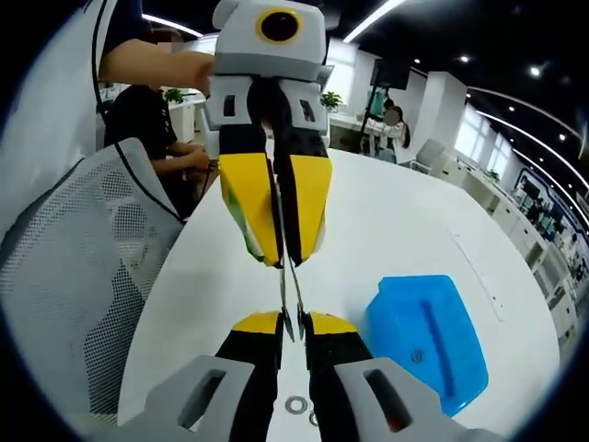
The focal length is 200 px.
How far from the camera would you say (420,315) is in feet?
0.657

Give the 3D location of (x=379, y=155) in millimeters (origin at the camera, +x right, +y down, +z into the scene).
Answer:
(980, -832, 2051)

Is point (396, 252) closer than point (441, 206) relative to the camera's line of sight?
Yes

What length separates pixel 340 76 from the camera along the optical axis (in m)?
3.187

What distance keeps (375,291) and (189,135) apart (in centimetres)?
356.0

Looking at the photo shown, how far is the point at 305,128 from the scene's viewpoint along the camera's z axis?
0.097 m

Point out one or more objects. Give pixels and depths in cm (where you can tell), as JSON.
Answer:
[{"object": "tweezers", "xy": [282, 298]}, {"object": "table", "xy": [212, 275], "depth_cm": 20.9}]

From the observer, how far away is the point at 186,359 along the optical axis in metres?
0.126

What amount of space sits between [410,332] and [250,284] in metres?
0.204

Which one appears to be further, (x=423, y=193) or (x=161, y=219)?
(x=423, y=193)

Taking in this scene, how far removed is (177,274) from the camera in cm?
19.7

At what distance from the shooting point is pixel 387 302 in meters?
0.161

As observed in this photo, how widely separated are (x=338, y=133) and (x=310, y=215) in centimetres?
246.8

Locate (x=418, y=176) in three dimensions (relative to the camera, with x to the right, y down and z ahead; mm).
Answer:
(535, -216, 718)

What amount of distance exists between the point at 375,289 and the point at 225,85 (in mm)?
267

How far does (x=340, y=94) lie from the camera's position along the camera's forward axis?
3.417 m

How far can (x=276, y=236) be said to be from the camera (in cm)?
7.4

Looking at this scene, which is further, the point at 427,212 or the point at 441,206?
the point at 441,206
